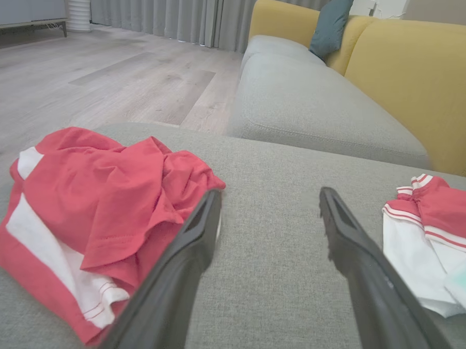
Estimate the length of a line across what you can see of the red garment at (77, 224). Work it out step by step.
True size: about 15.9 cm
Opposite edges: (25, 288), (149, 137)
Apparent size = sqrt((149 - 25)^2 + (288 - 137)^2) = 195 px
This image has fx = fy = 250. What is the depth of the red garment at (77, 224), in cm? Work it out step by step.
Distance from the camera = focal length * true size / apparent size = 250 * 15.9 / 195 = 20.4 cm
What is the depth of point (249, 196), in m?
0.29
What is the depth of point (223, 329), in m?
0.18
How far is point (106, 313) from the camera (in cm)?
16.2
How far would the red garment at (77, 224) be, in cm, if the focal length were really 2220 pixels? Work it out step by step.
Distance from the camera = focal length * true size / apparent size = 2220 * 15.9 / 195 = 181.0 cm
